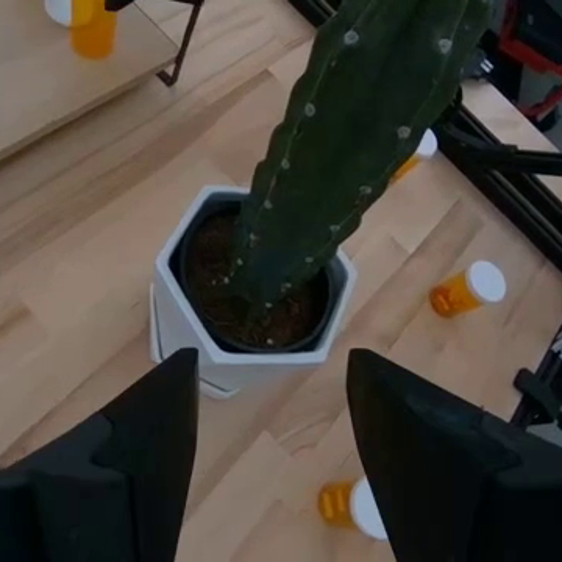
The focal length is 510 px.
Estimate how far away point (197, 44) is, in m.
0.588
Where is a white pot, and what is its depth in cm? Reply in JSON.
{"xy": [220, 366], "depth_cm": 32.8}
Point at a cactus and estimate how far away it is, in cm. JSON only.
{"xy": [394, 46], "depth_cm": 17.8}
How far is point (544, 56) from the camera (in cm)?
186.7
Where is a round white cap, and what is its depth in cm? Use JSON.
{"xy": [487, 283], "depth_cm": 51.4}
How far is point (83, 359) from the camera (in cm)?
42.6
